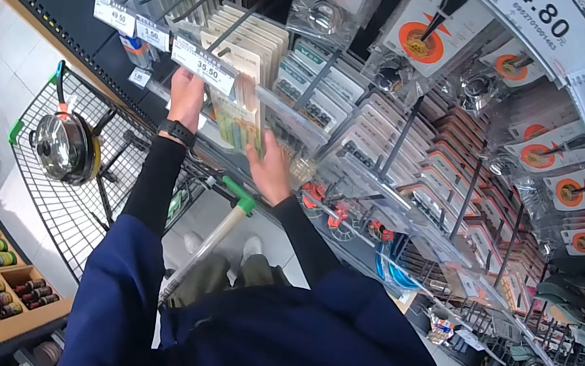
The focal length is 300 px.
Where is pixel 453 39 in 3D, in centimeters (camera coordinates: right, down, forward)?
(13.9, -11.6, 19.9)

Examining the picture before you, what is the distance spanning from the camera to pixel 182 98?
1.339ft

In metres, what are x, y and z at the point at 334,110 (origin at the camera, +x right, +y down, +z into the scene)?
(0.059, -0.100, 0.401)

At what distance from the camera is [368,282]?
0.44 m

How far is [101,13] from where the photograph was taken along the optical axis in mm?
329

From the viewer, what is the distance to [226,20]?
38.0 cm

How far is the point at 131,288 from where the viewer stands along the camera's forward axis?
32.6cm

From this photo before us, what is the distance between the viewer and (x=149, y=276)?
0.36 metres

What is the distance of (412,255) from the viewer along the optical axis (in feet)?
3.20

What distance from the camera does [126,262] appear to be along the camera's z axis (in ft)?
1.10

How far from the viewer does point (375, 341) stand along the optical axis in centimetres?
33.4
